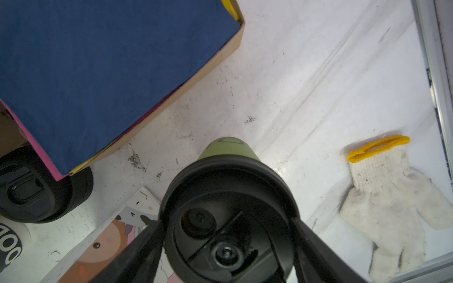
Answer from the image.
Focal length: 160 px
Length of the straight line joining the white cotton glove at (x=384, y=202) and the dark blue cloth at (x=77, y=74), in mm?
357 millimetres

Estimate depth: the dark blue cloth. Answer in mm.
134 millimetres

